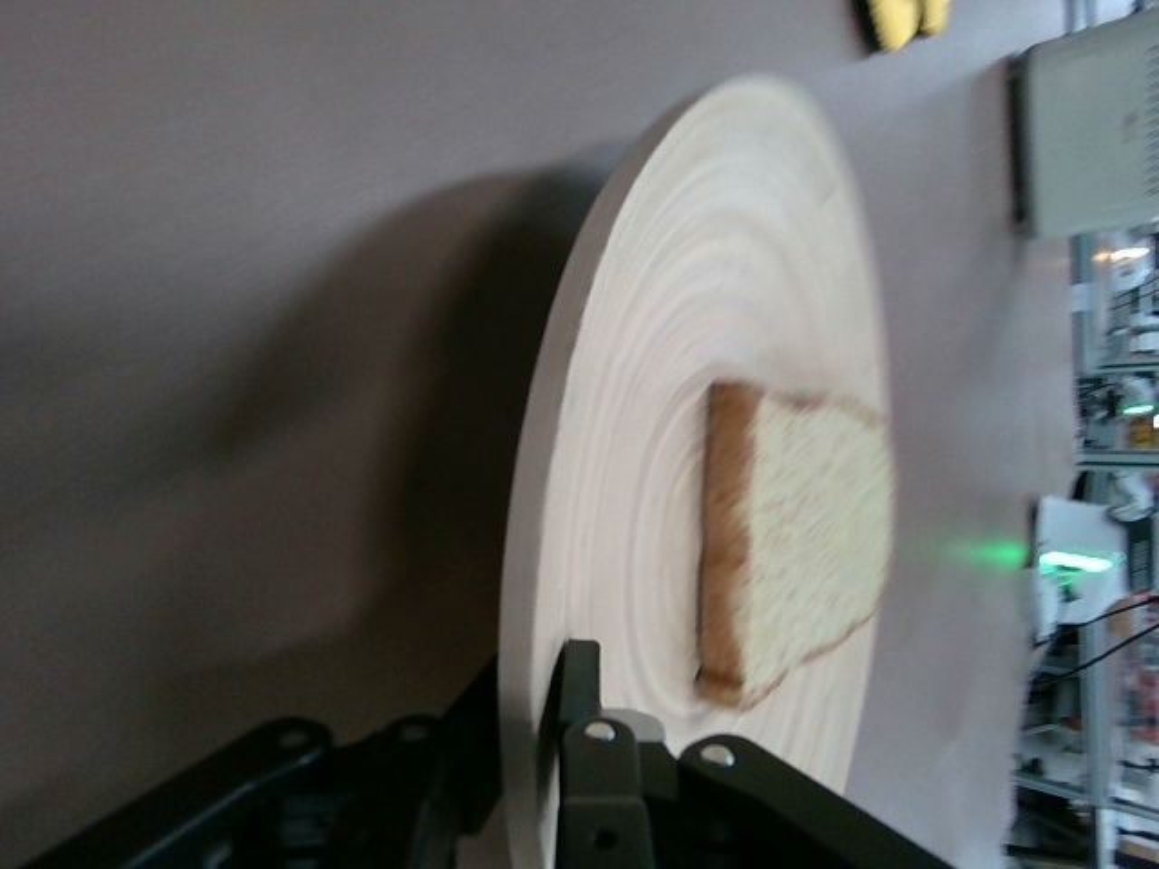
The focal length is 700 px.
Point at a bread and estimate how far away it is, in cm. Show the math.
Position in the image: (799, 466)
Edges: (791, 667), (803, 396)
Size in pixels = √((803 - 791)² + (667 - 396)²) = 271 px
True size ≈ 10.2 cm
Depth = focal length · true size / size in pixels = 700 · 10.2 / 271 = 26.3 cm
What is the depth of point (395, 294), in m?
0.181
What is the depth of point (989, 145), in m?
0.789
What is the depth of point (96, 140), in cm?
13.0
